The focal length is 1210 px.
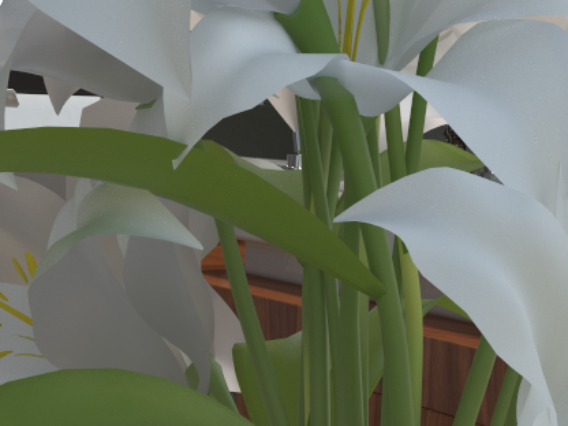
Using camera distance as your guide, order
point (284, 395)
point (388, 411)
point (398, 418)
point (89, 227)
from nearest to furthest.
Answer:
point (89, 227)
point (398, 418)
point (388, 411)
point (284, 395)

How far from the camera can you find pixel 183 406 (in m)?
0.36

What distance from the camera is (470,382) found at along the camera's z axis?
0.42 m

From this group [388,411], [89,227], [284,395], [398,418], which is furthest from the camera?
[284,395]

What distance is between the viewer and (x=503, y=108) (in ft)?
1.08

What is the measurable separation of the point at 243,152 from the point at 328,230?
7.01 ft

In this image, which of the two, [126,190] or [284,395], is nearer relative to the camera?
[126,190]

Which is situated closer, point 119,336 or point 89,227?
point 89,227

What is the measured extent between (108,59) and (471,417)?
0.59 feet

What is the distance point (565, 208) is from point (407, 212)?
55mm

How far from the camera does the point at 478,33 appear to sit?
364 mm

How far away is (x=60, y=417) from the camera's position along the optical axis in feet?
1.11

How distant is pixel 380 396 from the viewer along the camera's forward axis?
4.82ft

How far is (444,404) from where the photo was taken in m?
1.38

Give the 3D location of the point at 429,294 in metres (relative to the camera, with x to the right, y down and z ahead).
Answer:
(0.19, 0.10, 1.56)

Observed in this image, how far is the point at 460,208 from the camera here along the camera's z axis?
11.8 inches

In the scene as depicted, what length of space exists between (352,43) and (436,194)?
5.0 inches

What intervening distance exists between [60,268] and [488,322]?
0.15 metres

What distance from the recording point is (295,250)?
0.38 m

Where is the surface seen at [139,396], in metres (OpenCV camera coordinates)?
(-0.04, 0.05, 0.36)

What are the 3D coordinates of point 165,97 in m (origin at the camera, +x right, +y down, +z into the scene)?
(-0.03, -0.03, 0.33)

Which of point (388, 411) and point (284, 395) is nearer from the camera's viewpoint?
point (388, 411)
